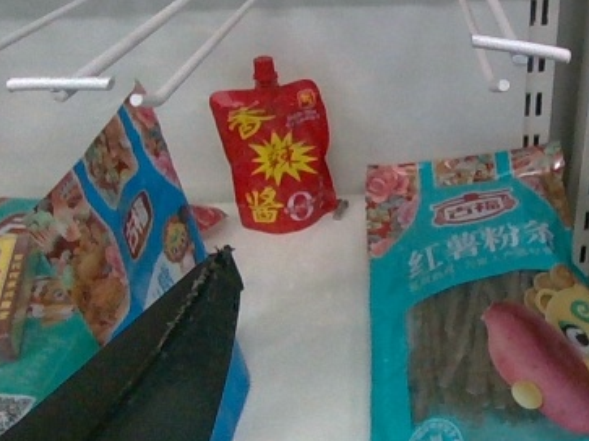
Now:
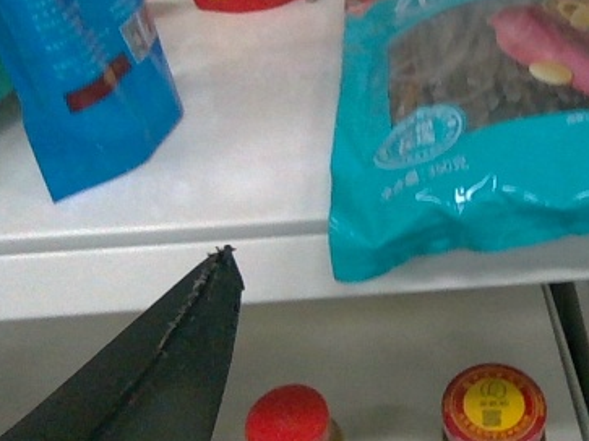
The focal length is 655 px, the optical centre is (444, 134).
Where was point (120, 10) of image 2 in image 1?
hidden
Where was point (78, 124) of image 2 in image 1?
hidden
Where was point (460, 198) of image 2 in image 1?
out of view
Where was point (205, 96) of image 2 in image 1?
[265, 356]
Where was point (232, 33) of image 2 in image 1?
[276, 265]
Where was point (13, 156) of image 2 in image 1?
hidden
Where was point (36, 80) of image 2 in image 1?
hidden
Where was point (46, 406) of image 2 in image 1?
on the gripper
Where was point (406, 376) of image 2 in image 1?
out of view
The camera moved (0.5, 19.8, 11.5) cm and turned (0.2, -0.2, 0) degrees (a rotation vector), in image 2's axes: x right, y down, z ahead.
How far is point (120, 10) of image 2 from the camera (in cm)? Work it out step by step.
Match in image 1: hidden, so can't triangulate
Estimated depth ≈ 32.7 cm
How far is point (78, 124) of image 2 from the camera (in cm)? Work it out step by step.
Match in image 1: hidden, so can't triangulate
Estimated depth ≈ 29.3 cm
